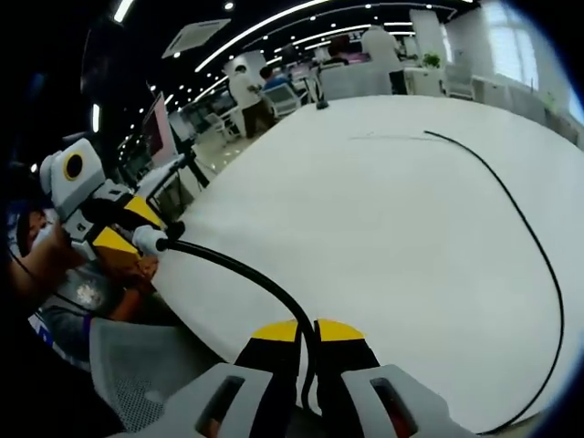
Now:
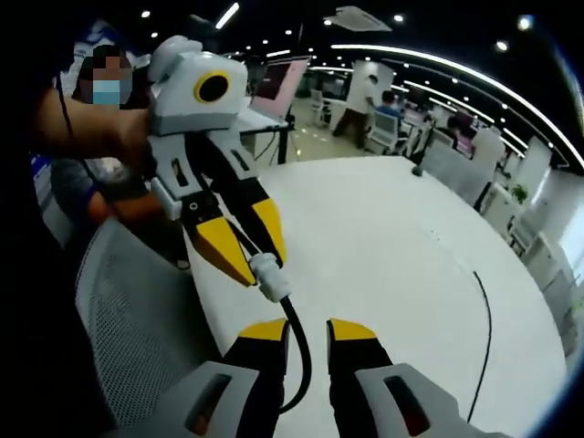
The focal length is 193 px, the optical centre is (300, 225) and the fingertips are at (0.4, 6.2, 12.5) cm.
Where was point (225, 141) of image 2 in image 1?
[104, 191]
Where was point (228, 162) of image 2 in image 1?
[107, 199]
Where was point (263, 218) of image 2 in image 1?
[134, 209]
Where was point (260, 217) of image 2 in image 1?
[132, 210]
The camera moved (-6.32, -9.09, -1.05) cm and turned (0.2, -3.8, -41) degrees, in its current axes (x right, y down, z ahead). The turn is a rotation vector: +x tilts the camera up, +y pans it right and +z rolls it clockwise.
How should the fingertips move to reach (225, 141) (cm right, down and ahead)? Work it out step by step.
In image 1: (104, 191)
Lens distortion: too large to triangulate
Estimated depth ≈ 14.4 cm
Right of the camera ≈ -6.3 cm
Down from the camera ≈ -7.1 cm
From the fingertips = (right, down, depth) - fingertips = (-6.3, -7.1, 14.4) - (0.4, 6.2, 12.5) = (-6.7, -13.3, 1.9) cm
Would closing now pinch that exact spot? no
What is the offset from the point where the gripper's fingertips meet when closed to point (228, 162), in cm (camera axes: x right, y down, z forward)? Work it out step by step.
In image 1: (107, 199)
Lens distortion: too large to triangulate
Estimated depth ≈ 14.0 cm
Right of the camera ≈ -5.7 cm
Down from the camera ≈ -5.0 cm
From the fingertips = (right, down, depth) - fingertips = (-5.7, -5.0, 14.0) - (0.4, 6.2, 12.5) = (-6.1, -11.2, 1.5) cm
Would closing now pinch that exact spot? no
